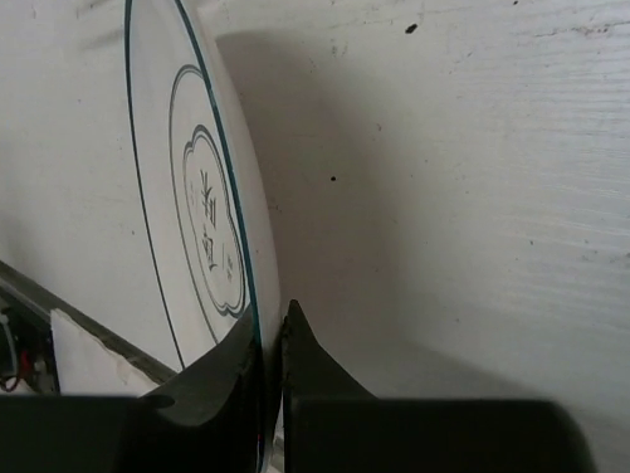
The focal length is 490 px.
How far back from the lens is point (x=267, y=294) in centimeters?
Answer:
11.7 cm
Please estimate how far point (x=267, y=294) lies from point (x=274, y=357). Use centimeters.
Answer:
2.2 cm
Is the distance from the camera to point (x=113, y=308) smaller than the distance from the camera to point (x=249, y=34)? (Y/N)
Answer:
N
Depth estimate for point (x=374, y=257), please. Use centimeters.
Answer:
16.3 cm
